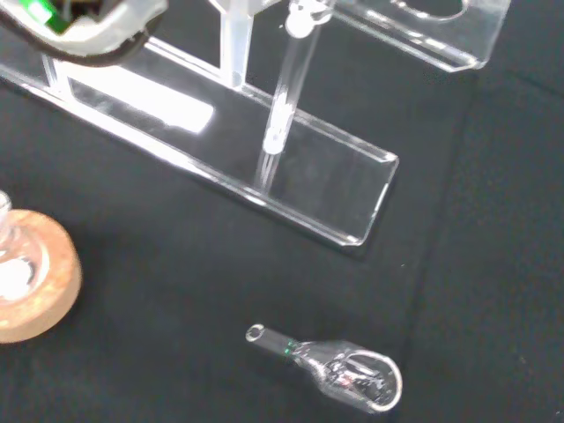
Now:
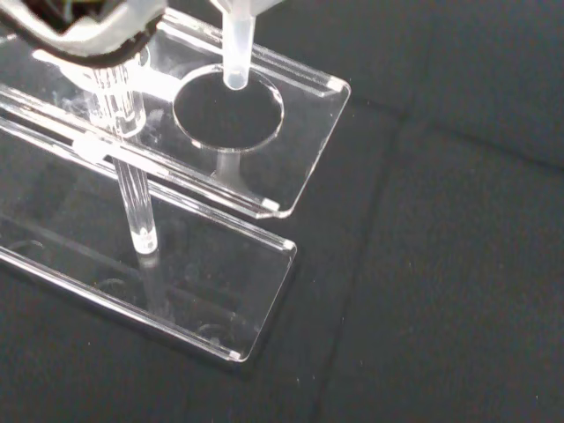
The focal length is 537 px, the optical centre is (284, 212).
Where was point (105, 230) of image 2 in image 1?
[234, 133]
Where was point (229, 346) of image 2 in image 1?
[345, 233]
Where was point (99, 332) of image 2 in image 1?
[237, 213]
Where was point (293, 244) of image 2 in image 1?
[394, 157]
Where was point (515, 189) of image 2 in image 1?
out of view
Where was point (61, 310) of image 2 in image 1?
[204, 193]
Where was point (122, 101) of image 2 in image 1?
out of view
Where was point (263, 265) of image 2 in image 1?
[369, 173]
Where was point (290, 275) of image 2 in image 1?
[392, 183]
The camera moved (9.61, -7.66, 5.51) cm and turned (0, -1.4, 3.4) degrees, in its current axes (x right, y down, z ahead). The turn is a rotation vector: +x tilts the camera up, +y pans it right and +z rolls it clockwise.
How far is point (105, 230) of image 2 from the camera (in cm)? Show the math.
In image 1: (234, 133)
Lens distortion: small
With the camera's turn undone = (234, 133) rotated by (0, 1.4, -3.4) degrees = (243, 136)
Shift in x = 243 - 105 = 138 px
Pixels from centre = 243 - 284 = -41 px
Depth = (focal length * move right - pixels from centre * move ahead) / shift = (537 * 9.61 - (-41) * 5.51) / 138 = (5160.57 - (-225.91)) / 138 = 5386.48 / 138 = 39.0 cm
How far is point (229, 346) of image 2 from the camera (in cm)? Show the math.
In image 1: (345, 233)
Lens distortion: small
With the camera's turn undone = (345, 233) rotated by (0, 1.4, -3.4) degrees = (359, 229)
Shift in x = 359 - 229 = 130 px
Pixels from centre = 359 - 284 = 75 px
Depth = (focal length * move right - pixels from centre * move ahead) / shift = (537 * 9.61 - 75 * 5.51) / 130 = (5160.57 - 413.25) / 130 = 4747.32 / 130 = 36.5 cm
